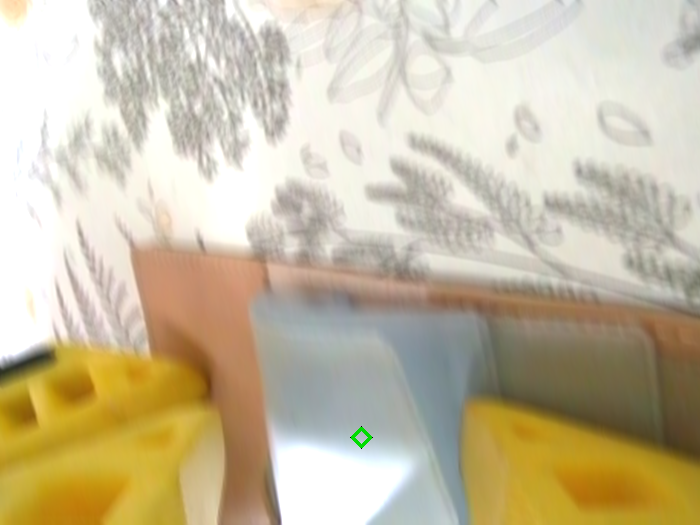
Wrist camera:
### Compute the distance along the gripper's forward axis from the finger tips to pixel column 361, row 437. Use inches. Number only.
0.6

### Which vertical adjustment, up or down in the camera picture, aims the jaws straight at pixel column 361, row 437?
down

